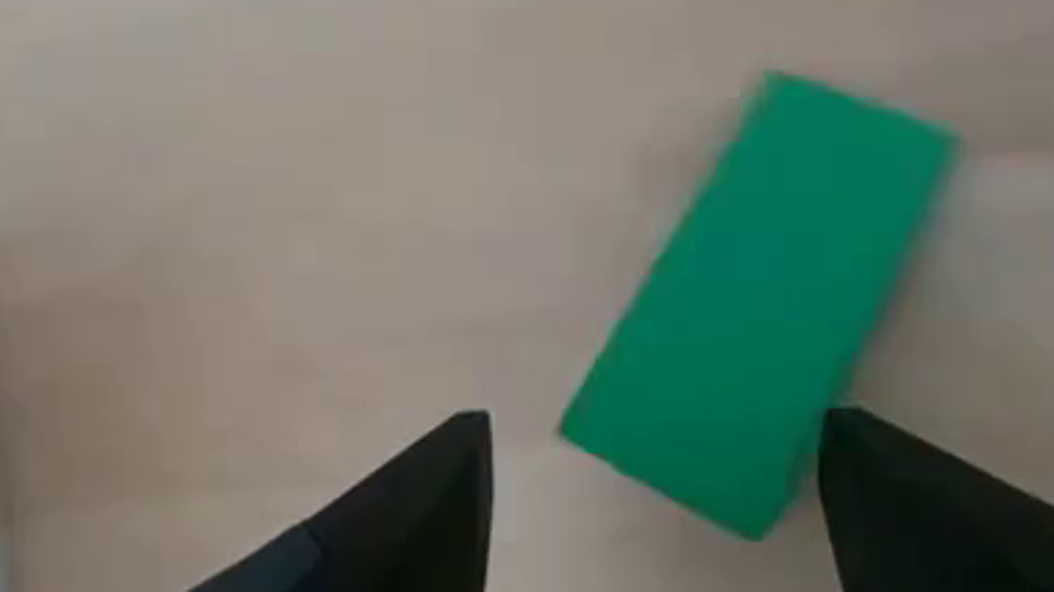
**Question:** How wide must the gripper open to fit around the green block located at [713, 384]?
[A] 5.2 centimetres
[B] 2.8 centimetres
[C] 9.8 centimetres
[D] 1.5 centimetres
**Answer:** B

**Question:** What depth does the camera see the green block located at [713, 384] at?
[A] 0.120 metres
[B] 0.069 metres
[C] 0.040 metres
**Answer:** A

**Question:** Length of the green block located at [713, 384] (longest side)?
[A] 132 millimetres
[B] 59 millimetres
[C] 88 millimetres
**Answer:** B

